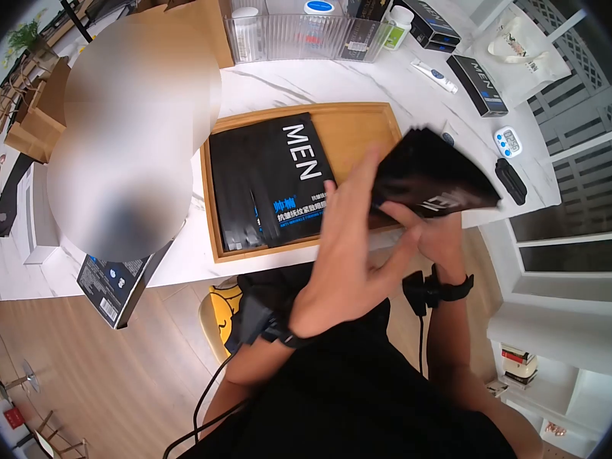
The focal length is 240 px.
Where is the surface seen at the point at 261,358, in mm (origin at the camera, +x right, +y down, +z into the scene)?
(-59, 170, 274)

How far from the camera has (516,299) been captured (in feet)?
3.741

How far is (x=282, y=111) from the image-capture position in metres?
0.290

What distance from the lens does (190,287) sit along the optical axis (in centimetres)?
104.7

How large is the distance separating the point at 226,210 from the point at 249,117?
13.0 centimetres

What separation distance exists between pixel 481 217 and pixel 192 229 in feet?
1.548

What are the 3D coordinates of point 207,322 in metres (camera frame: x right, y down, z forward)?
(-0.268, 0.252, 0.565)

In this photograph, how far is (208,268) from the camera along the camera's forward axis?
0.922ft

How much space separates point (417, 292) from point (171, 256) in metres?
0.333

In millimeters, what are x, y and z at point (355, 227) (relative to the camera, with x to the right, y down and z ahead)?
(41, -2, 191)

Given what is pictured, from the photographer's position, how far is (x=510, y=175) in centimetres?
33.5

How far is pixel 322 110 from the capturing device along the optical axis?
0.298 m

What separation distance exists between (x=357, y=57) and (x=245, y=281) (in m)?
0.536

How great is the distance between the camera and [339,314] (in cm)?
21.0

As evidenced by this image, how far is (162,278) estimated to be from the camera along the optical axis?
27.3 cm

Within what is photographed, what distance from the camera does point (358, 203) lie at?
0.189 metres
